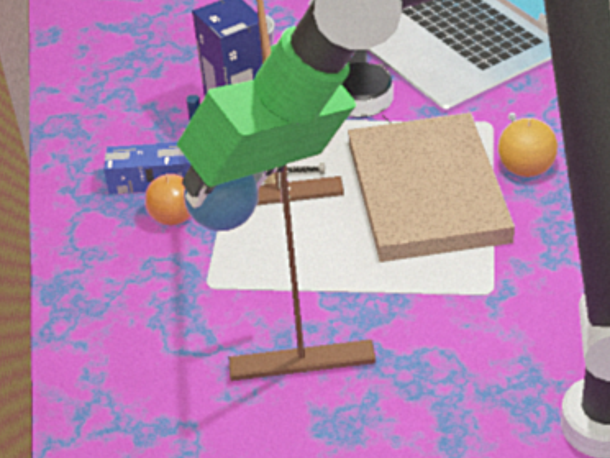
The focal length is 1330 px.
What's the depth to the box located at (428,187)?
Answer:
Roughly 1.6 m from the viewpoint.
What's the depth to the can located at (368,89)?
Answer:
Roughly 1.8 m from the viewpoint.
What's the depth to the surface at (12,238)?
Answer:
Roughly 2.2 m from the viewpoint.
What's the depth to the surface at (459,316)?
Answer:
Roughly 1.5 m from the viewpoint.
